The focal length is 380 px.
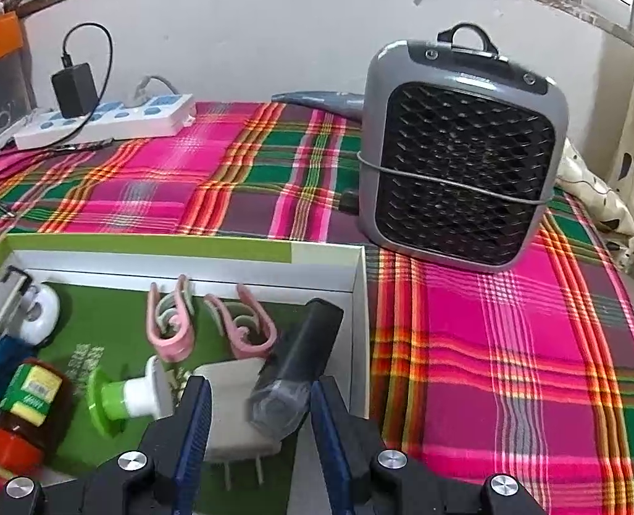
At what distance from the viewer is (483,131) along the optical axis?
0.173m

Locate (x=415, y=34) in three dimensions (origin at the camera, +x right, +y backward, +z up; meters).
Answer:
(0.155, -0.477, 0.327)

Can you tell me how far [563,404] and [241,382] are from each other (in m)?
0.174

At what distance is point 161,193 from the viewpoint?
28.1 centimetres

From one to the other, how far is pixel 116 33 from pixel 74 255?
494 mm

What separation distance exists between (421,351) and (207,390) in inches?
4.86

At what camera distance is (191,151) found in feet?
1.142

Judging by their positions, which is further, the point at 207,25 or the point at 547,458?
the point at 207,25

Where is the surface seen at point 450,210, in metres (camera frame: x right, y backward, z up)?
(0.076, -0.206, 0.027)

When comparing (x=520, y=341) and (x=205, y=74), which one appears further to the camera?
(x=205, y=74)

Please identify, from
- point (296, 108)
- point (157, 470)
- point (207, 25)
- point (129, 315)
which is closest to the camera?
point (157, 470)

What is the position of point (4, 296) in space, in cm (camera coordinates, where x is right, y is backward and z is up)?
(-16.7, -15.3, -1.7)

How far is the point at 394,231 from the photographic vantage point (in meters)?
0.226

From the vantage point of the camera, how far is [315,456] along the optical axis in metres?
0.147

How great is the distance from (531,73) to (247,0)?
0.460 m

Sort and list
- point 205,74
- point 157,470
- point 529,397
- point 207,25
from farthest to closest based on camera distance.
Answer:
1. point 205,74
2. point 207,25
3. point 529,397
4. point 157,470

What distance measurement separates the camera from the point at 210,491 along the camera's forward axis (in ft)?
0.430

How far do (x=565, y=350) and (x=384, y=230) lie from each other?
0.139 metres

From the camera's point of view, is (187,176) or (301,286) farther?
(187,176)

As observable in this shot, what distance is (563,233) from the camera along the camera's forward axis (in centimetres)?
28.7

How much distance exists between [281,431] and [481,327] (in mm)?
133

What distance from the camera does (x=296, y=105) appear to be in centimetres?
44.3

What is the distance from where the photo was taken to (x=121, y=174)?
0.317m
